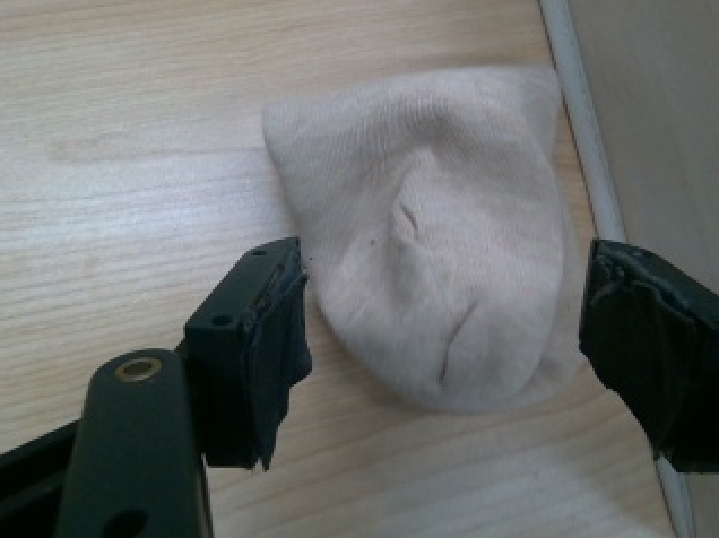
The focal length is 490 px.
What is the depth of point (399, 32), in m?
0.158
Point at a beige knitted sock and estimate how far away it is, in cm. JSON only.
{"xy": [414, 157], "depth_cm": 11.9}
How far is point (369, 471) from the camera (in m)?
0.145
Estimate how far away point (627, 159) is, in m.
0.152
